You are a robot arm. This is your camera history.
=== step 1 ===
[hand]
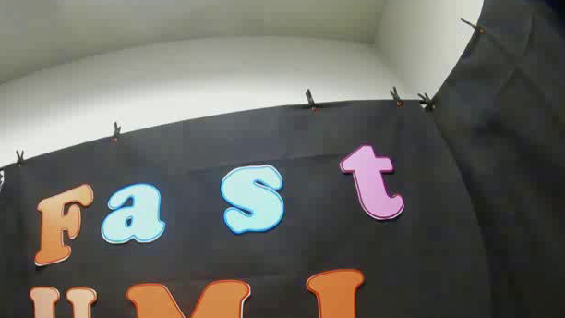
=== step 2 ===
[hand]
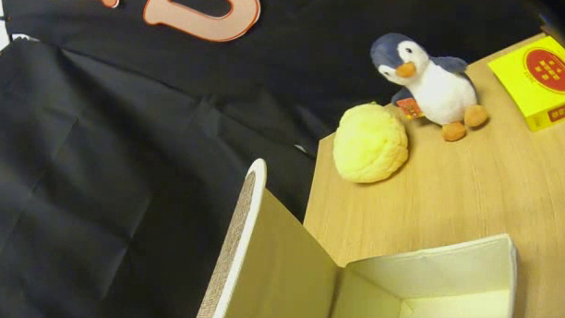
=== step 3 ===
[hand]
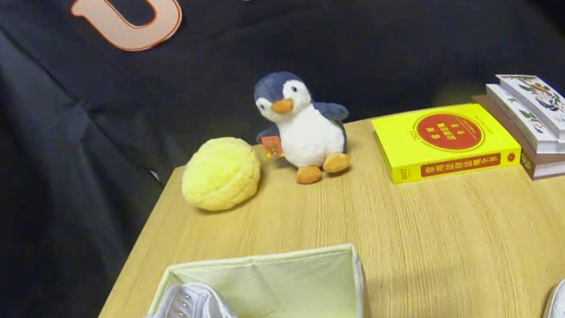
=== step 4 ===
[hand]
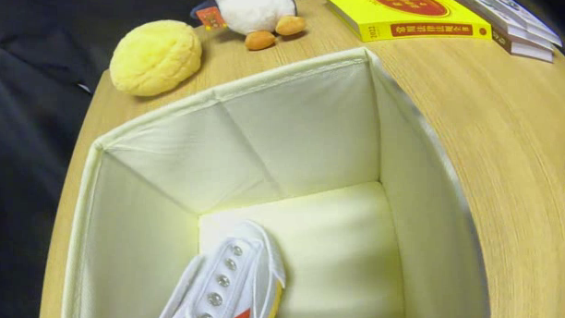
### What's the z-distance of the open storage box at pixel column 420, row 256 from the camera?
0.17 m.

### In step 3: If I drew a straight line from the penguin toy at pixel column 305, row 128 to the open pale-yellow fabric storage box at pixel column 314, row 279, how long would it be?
0.36 m.

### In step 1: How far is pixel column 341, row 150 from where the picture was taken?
1.06 m.

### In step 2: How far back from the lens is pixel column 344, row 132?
0.61 m.

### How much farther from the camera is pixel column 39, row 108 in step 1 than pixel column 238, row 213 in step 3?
0.97 m.

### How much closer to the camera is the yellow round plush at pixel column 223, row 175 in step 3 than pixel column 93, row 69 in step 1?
1.30 m.

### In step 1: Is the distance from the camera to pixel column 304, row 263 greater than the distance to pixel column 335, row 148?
No.

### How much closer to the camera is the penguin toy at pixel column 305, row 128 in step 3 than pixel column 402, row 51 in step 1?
1.65 m.

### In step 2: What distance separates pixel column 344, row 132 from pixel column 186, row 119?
0.62 m.

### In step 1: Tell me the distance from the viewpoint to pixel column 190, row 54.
1.97 m.

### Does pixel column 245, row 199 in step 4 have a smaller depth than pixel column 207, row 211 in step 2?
Yes.

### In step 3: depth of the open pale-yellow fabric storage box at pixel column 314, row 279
0.25 m.

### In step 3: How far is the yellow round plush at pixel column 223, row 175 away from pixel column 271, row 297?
0.31 m.

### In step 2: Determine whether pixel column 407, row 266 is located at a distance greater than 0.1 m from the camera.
Yes.

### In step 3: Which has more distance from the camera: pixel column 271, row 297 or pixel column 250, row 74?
Pixel column 250, row 74.

